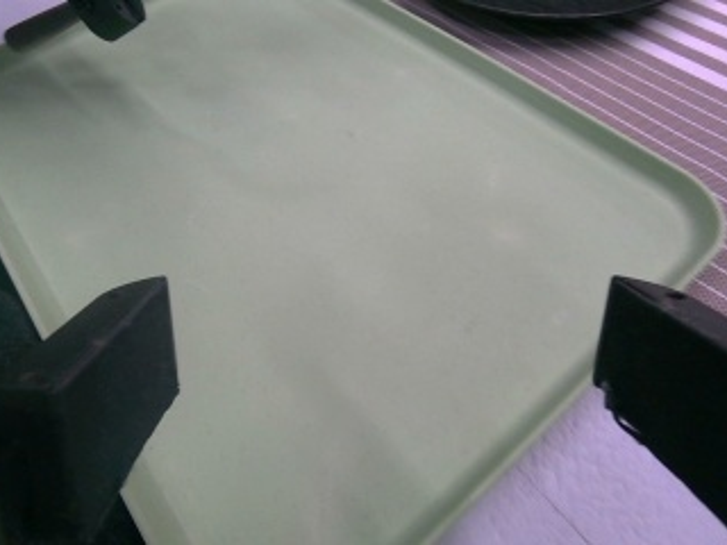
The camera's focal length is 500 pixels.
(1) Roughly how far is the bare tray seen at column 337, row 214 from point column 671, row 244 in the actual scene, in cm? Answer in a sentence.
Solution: Going straight from the bare tray seen at column 337, row 214 to point column 671, row 244 covers 15.2cm.
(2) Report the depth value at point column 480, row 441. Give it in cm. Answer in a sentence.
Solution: The camera sees point column 480, row 441 at a depth of 18.2cm.
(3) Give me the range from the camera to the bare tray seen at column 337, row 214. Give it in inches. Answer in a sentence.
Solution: The depth of the bare tray seen at column 337, row 214 is 9.5in.
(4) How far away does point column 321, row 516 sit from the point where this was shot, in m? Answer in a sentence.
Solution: Looking through the camera, point column 321, row 516 is about 0.169m away.
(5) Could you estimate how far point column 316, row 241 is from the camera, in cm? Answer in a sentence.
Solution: Looking through the camera, point column 316, row 241 is about 23.2cm away.
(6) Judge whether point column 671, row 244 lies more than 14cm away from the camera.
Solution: Yes.
